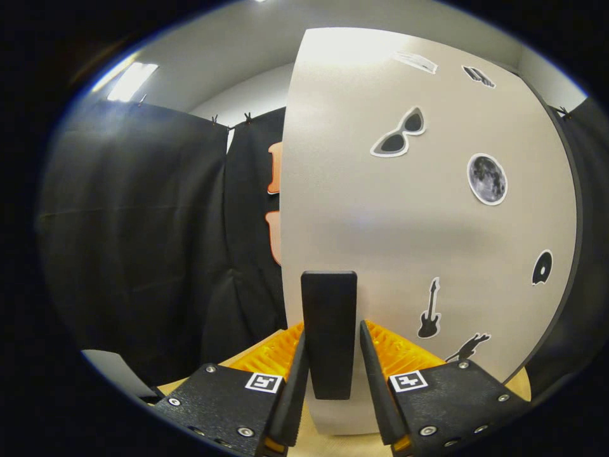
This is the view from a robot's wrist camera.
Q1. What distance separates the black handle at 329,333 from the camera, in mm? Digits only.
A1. 116

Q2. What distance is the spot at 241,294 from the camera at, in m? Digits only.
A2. 0.957

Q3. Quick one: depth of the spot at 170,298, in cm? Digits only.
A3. 74.3

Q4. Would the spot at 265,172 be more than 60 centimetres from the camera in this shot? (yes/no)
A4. yes

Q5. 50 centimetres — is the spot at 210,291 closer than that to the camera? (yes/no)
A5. no

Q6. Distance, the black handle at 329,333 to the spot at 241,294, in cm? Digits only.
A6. 95.1

